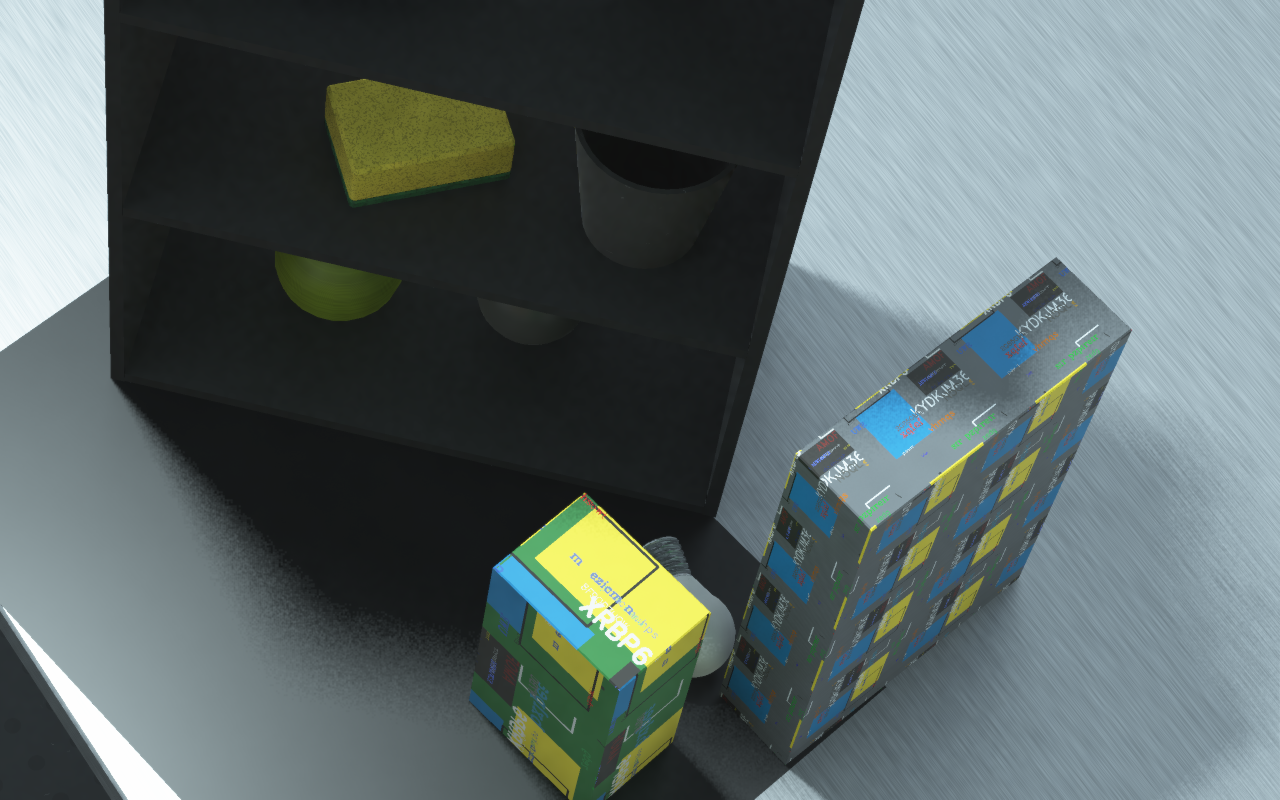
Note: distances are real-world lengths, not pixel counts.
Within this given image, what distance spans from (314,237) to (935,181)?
459 millimetres

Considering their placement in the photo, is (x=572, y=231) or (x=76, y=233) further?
(x=76, y=233)

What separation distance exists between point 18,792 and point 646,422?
80.0 cm

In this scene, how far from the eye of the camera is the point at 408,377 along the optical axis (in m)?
2.11

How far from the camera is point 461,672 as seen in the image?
202.8cm

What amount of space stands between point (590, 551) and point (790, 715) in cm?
16.7

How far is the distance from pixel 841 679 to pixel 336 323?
1.240 ft

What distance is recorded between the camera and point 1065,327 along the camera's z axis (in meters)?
1.85

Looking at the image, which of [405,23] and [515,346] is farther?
[515,346]

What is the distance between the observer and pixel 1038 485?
1961 millimetres

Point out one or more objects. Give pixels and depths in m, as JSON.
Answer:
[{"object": "box", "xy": [918, 507], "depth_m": 1.810}]

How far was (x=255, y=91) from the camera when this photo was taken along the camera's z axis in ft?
6.50

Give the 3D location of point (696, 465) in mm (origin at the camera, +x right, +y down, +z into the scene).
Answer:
(33, 38, 2101)

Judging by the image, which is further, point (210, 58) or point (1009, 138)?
point (1009, 138)

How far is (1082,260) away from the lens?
7.257 ft

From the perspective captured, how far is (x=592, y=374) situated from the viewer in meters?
2.12

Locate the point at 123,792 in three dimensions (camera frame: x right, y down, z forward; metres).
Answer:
(-0.279, 0.212, 1.970)

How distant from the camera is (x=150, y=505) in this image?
205.6 cm
